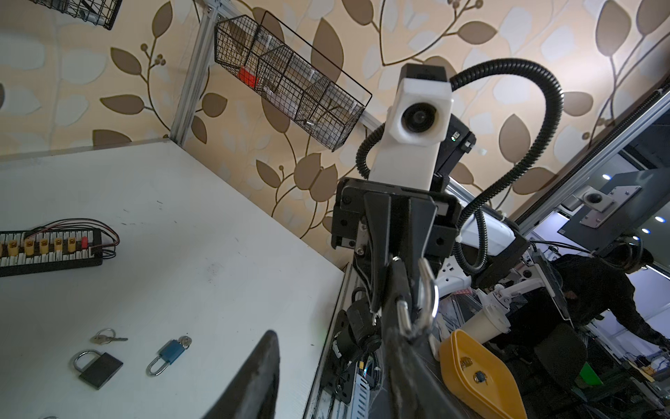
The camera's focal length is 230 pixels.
> Gust hitting the blue padlock at pixel (173, 350) on its centre-facing side: would it move right or left in the photo?
left
> To look directly at the black padlock at pixel (105, 365), should a person facing the camera head-on turn left or right?
right
> Suppose the blue padlock at pixel (173, 350) moved straight down the image without any sideways drift. Would it end up in the left half of the frame?
yes
